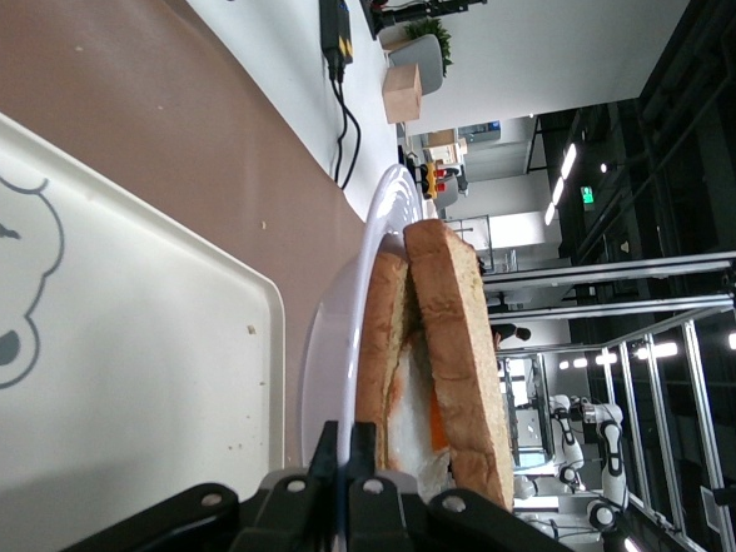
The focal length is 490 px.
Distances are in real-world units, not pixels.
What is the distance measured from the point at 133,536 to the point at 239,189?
374 millimetres

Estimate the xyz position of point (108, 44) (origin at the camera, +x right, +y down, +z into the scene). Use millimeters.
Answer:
(-156, -139, 294)

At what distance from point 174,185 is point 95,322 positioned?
0.124 meters

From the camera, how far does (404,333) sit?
0.175 meters

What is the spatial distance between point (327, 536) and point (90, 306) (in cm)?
19.3

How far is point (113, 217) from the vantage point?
27.9 centimetres

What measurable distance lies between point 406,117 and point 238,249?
1.121 metres

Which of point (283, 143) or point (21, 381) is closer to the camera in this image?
point (21, 381)

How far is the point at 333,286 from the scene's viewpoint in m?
0.173

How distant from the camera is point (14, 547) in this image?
0.203 meters

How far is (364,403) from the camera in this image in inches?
6.31

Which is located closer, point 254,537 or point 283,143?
point 254,537

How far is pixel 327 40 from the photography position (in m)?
0.790

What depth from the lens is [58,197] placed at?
24.4cm

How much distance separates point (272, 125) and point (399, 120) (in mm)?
964

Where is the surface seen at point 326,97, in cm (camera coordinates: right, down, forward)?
(-6.6, -28.3, 77.3)

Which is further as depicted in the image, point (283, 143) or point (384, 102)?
point (384, 102)

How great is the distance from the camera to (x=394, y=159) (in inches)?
56.64

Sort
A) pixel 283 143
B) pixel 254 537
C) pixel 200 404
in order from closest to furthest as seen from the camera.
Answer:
1. pixel 254 537
2. pixel 200 404
3. pixel 283 143

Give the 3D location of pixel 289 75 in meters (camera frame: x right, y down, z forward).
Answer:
(-0.098, -0.251, 0.612)

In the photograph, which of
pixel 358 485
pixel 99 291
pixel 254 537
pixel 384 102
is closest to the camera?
pixel 254 537

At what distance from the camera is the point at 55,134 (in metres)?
0.250

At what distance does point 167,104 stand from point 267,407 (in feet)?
0.867
